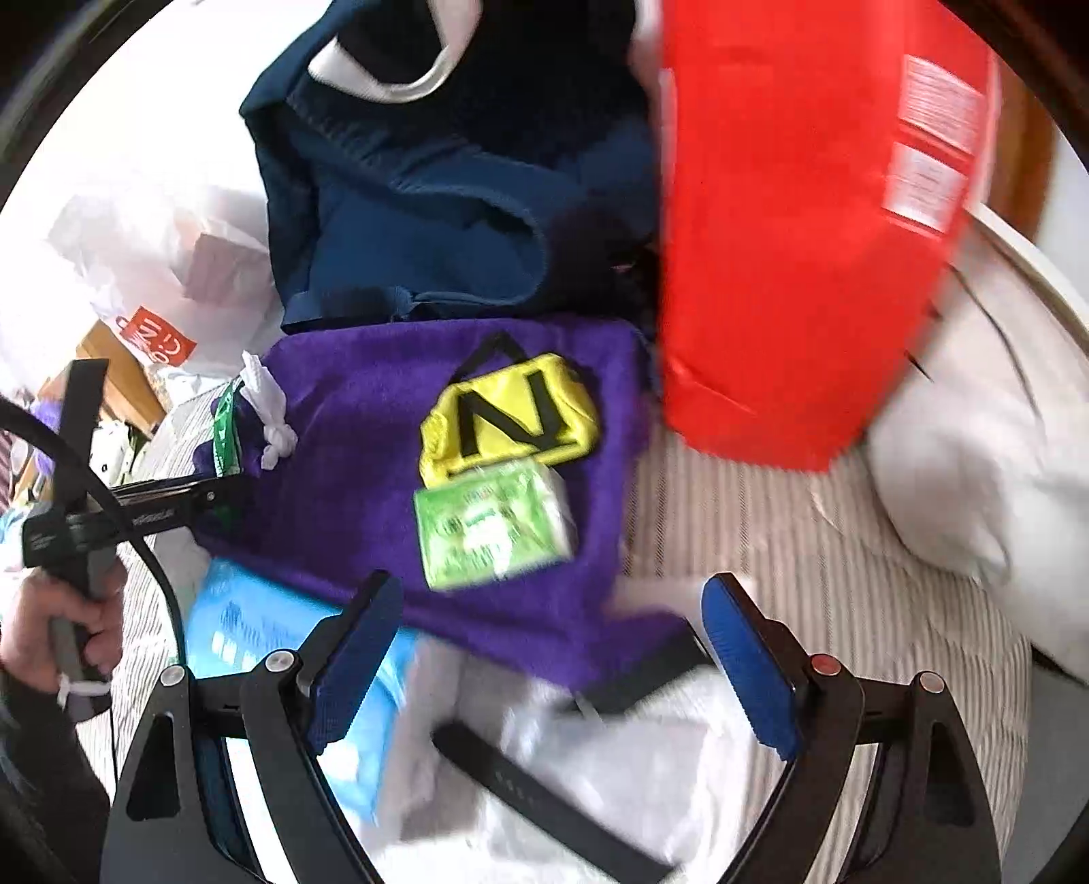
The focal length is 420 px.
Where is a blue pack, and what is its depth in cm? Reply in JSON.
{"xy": [252, 612], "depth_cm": 15.6}
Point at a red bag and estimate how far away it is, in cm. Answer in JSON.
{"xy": [802, 225], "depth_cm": 11.2}
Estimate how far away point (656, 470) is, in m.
0.242
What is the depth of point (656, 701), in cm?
16.9
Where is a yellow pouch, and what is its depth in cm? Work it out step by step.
Pixel: (510, 415)
Edges: (421, 424), (588, 394)
Apparent span = sqrt((588 - 421)^2 + (424 - 394)^2) = 170 px
Physical span: about 10.3 cm
Depth = focal length * physical span / apparent span = 420 * 10.3 / 170 = 25.4 cm
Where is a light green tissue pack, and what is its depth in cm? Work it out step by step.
Pixel: (494, 530)
Edges: (419, 544), (567, 502)
Apparent span = sqrt((567 - 419)^2 + (544 - 502)^2) = 154 px
Physical span: about 7.9 cm
Depth = focal length * physical span / apparent span = 420 * 7.9 / 154 = 21.5 cm
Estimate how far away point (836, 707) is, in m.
0.054
